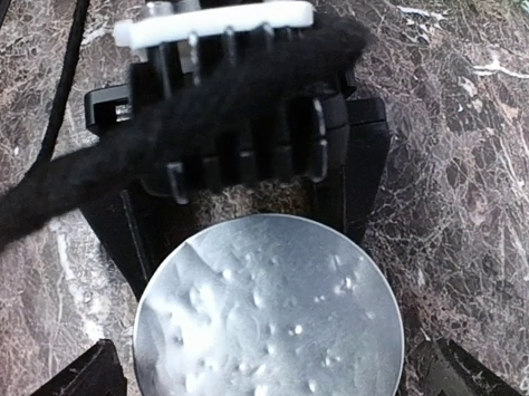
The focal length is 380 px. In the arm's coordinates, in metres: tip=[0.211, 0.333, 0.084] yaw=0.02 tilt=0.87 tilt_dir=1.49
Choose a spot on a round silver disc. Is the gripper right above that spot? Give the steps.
Round silver disc: at (269, 324)
Where the gripper would land: (271, 363)
Error right in the image ≈ -0.001 m
Error up in the image ≈ 0.011 m
Image right, in the arm's axes = (cos(yaw), sin(yaw)) = (cos(0.02), sin(0.02)) = (1.000, 0.020)
Image up, in the arm's axes = (-sin(yaw), cos(yaw)) = (-0.020, 1.000)
Move = error right × image right + error up × image up = -0.001 × (1.000, 0.020) + 0.011 × (-0.020, 1.000) = (-0.001, 0.011) m
Target = tip + move = (0.211, 0.333) + (-0.001, 0.011) = (0.210, 0.344) m
Distance to move = √((-0.001)² + 0.011²) = 0.011 m
Lined up (within 0.02 m)? 0.011 < 0.02, so yes
